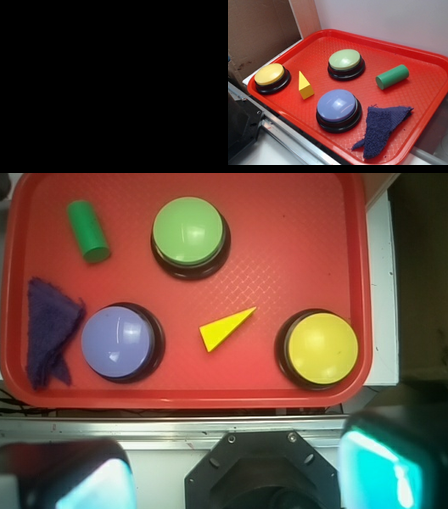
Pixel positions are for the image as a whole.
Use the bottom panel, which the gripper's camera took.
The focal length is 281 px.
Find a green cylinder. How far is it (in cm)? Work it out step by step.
Pixel: (87, 230)
Endpoints: (77, 201), (99, 261)
Size in pixels = sqrt((99 - 77)^2 + (261 - 201)^2) = 64 px
Physical size: about 6.6 cm
Depth = focal length * physical size / size in pixels = 281 * 6.6 / 64 = 29.0 cm
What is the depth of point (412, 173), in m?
0.30
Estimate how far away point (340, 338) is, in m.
0.27
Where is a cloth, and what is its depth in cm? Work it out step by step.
Pixel: (49, 332)
Endpoints: (55, 377), (57, 287)
Size in pixels = sqrt((57 - 55)^2 + (377 - 287)^2) = 90 px
Physical size: about 9.5 cm
Depth = focal length * physical size / size in pixels = 281 * 9.5 / 90 = 29.7 cm
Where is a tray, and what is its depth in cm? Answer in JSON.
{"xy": [319, 233], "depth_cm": 30.5}
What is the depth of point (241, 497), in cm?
20.2
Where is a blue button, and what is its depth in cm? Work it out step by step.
Pixel: (120, 341)
Endpoints: (88, 323), (149, 363)
Size in pixels = sqrt((149 - 88)^2 + (363 - 323)^2) = 73 px
Physical size: about 7.0 cm
Depth = focal length * physical size / size in pixels = 281 * 7.0 / 73 = 26.9 cm
